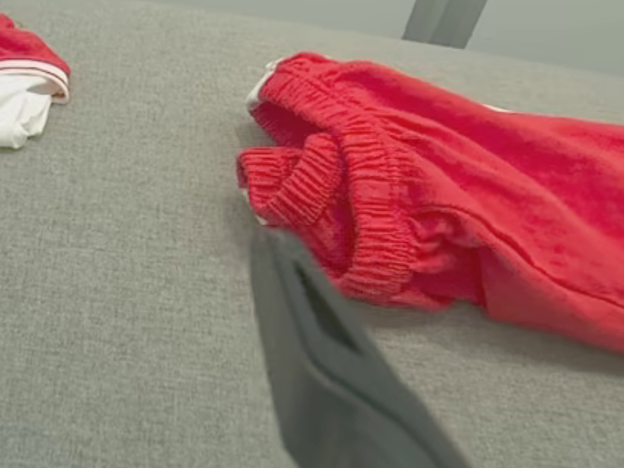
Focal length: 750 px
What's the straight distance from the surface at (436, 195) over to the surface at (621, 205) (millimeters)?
93 mm

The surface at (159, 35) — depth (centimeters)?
44.0 cm

